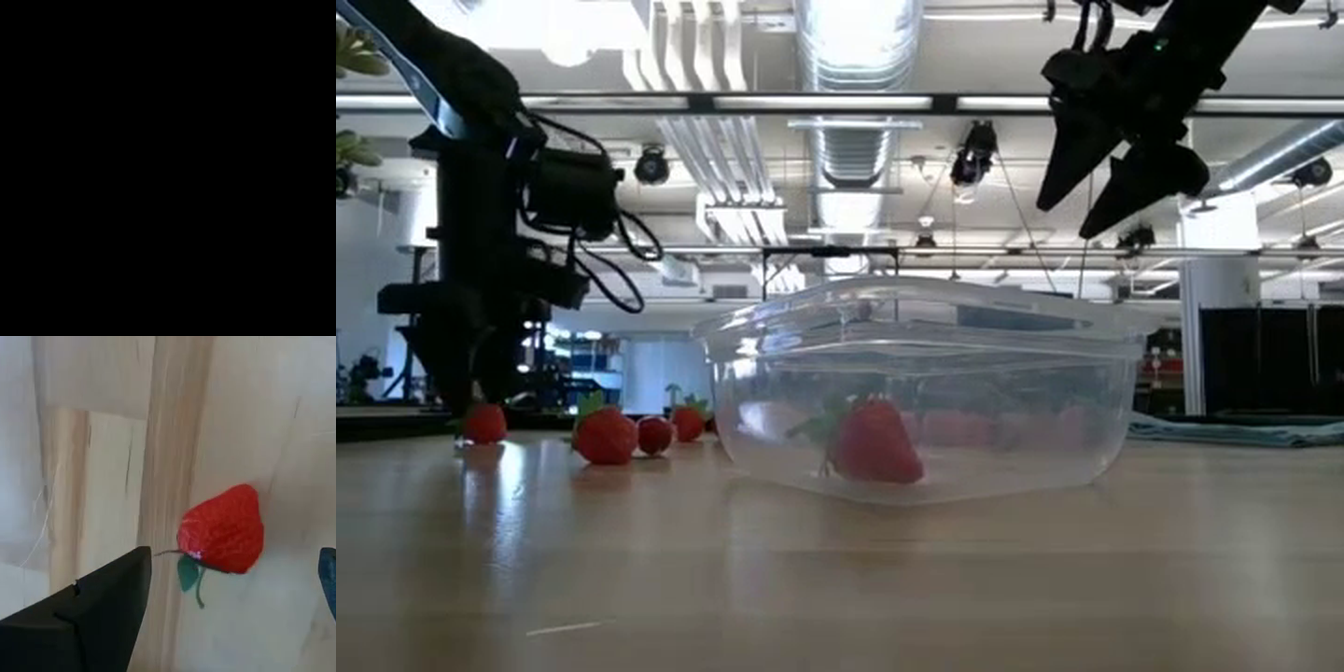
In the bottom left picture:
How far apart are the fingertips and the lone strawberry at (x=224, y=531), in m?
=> roughly 0.011 m
